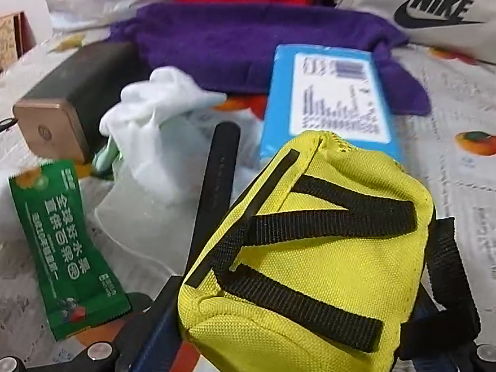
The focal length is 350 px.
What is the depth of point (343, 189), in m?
0.109
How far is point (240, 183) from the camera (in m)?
0.257
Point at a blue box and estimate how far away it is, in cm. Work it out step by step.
Position in the image: (329, 89)
Edges: (267, 103), (385, 102)
Apparent size = √((385 − 267)² + (103 − 102)²) = 118 px
Actual size ≈ 8.6 cm
Distance = focal length × actual size ÷ apparent size = 350 × 8.6 ÷ 118 = 25.5 cm
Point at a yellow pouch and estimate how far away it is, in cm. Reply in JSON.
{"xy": [301, 293], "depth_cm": 9.3}
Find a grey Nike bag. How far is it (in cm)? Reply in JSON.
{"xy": [457, 0], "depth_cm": 41.5}
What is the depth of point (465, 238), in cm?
23.3
